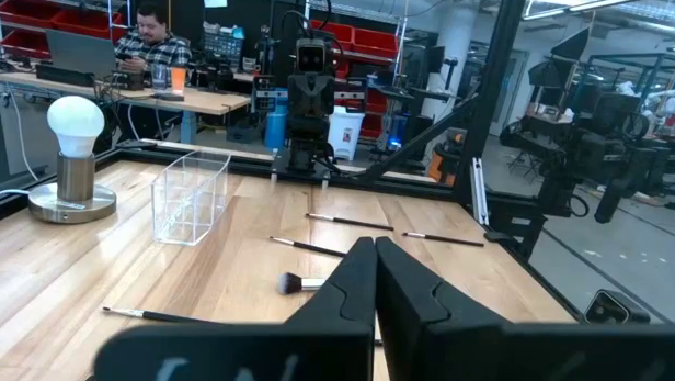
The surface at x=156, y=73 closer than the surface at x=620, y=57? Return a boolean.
true
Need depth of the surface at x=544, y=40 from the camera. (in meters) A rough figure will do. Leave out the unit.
4.3
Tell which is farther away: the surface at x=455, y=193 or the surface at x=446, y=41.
surface at x=446, y=41
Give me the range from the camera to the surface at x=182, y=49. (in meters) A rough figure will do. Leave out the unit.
2.6
